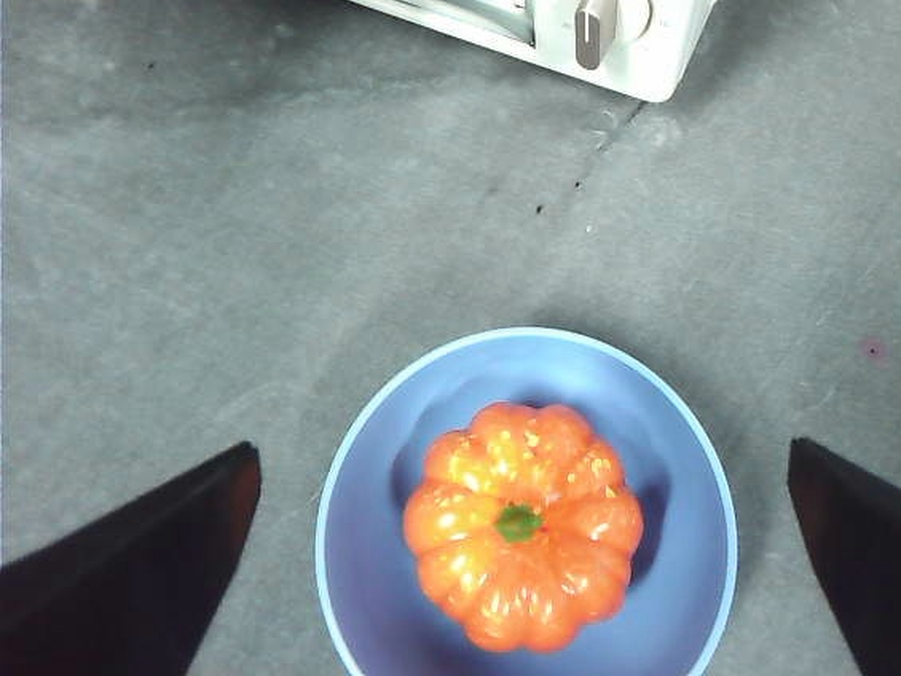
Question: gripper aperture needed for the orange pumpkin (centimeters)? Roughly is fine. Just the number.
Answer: 8

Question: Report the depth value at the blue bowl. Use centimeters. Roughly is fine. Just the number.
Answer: 26

